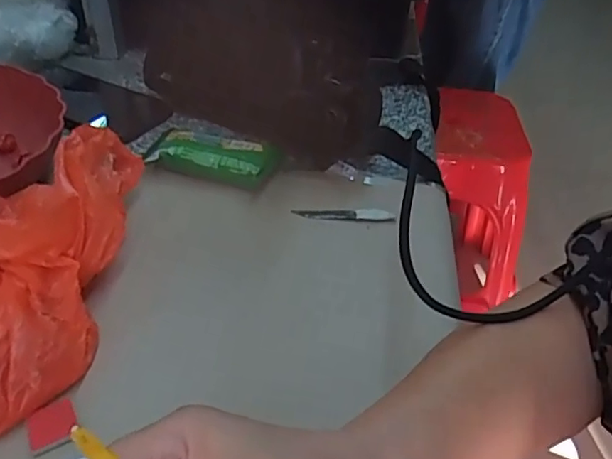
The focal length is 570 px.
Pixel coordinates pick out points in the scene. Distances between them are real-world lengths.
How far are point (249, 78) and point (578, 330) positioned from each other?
15.35 inches

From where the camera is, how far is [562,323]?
30.0 centimetres

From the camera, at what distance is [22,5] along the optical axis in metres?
0.65

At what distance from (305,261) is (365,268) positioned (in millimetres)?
47

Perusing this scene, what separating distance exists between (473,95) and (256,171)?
34.82 inches

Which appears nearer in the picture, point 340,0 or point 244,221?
point 244,221

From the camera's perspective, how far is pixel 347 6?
28.63 inches

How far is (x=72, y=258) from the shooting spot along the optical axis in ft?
1.19

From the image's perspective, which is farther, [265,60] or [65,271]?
[265,60]

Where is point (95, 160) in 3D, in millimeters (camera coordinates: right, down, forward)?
(-142, -47, 395)

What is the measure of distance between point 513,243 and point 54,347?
105.4 centimetres

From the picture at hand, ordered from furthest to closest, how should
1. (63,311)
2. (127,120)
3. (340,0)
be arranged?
(340,0), (127,120), (63,311)

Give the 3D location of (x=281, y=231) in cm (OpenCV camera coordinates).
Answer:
(-1.8, 0.1, 44.4)

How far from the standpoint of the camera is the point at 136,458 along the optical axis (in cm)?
20.1

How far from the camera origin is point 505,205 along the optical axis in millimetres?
1119

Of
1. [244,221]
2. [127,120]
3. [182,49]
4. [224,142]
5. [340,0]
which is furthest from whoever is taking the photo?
[340,0]

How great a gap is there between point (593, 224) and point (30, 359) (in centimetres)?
32.3

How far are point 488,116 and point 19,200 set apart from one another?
0.93 meters

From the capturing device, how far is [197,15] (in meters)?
0.52

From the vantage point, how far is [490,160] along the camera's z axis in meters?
1.04

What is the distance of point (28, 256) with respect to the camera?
34.5cm

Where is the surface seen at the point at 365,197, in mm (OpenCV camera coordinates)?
(52, -27, 476)

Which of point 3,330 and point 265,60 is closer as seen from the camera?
point 3,330
